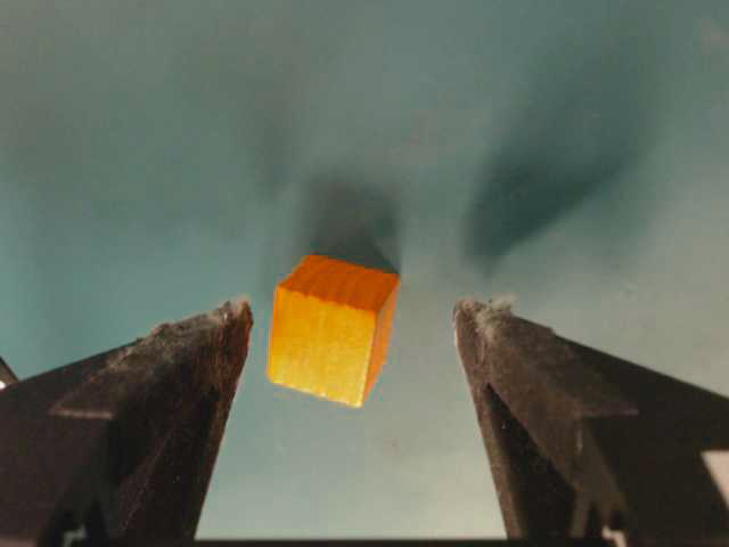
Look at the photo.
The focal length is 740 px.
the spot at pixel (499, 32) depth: 15.1 centimeters
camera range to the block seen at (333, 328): 17.0 centimeters
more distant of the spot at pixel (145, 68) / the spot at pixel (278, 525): the spot at pixel (278, 525)
